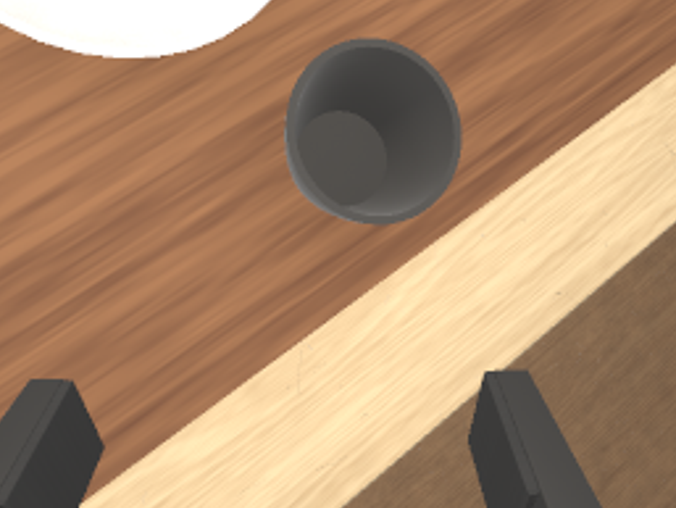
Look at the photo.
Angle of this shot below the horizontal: 75°
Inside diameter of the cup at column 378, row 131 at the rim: 5 cm
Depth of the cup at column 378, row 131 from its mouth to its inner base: 4 cm
